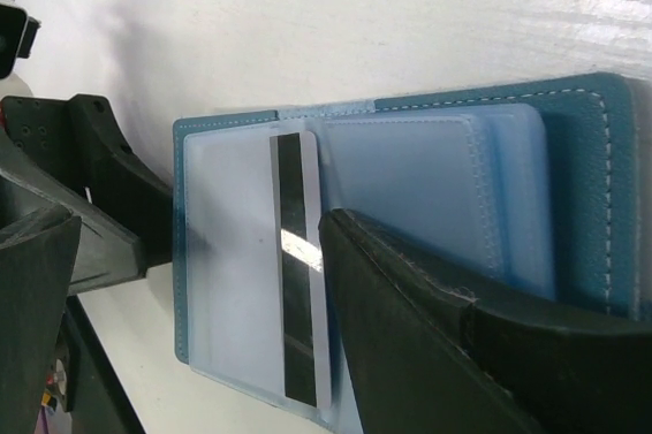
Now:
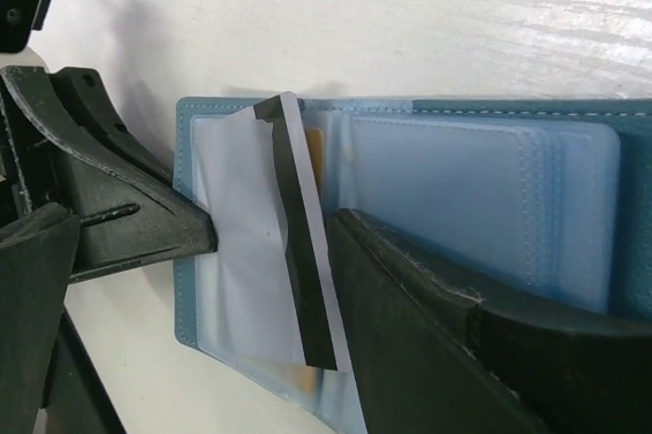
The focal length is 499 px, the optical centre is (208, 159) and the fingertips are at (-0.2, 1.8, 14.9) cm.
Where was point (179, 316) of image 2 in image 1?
[178, 333]
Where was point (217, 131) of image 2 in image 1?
[209, 147]
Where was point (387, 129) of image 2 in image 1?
[354, 130]
